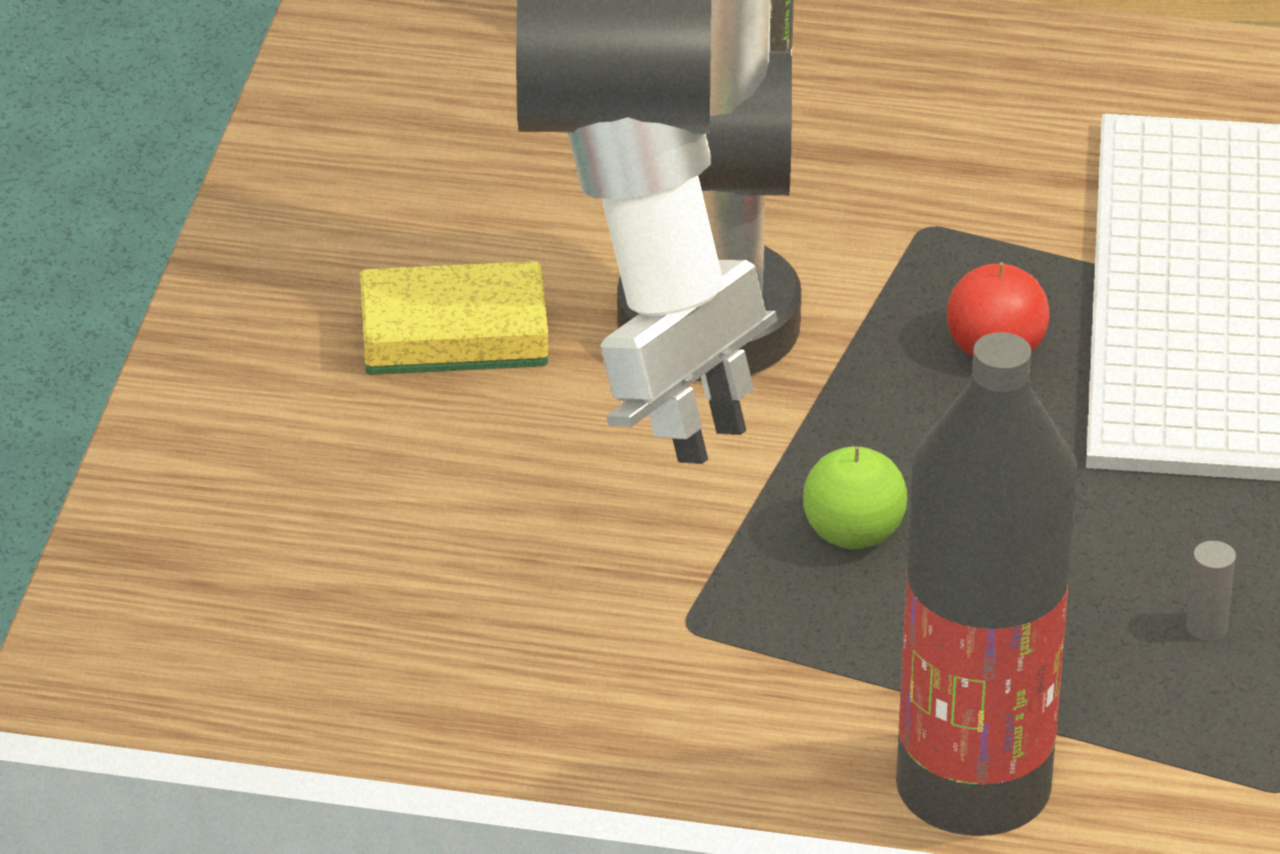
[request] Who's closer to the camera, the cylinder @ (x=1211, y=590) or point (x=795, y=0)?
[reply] the cylinder @ (x=1211, y=590)
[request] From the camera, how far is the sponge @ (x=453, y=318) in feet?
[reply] roughly 9.6 ft
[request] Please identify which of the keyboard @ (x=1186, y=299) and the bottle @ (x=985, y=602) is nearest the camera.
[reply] the bottle
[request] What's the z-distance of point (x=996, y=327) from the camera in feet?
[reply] roughly 9.5 ft
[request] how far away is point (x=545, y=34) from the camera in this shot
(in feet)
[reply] roughly 7.5 ft
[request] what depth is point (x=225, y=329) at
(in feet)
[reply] roughly 9.7 ft
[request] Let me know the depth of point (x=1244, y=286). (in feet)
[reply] roughly 9.7 ft
